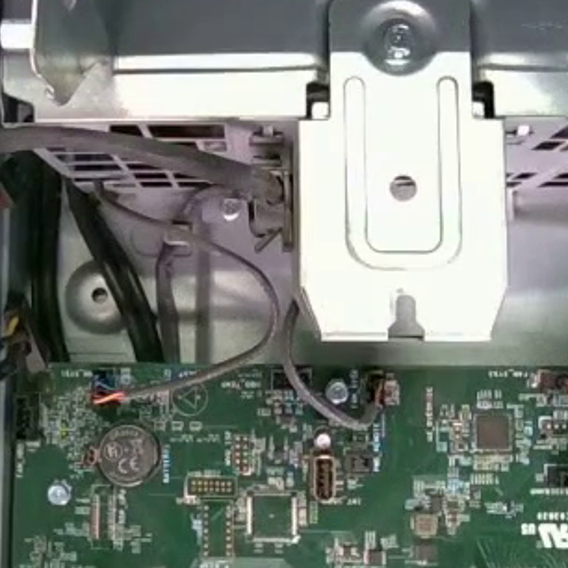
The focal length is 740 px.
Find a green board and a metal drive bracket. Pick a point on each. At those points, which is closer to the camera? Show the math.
Green board: at (481, 494), depth ≈ 24.4 cm
Metal drive bracket: at (400, 177), depth ≈ 17.2 cm
Compare the depths: 17.2 < 24.4
Answer: metal drive bracket
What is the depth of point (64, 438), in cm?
25.1
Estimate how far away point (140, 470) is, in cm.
24.3
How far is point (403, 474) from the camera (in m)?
0.246
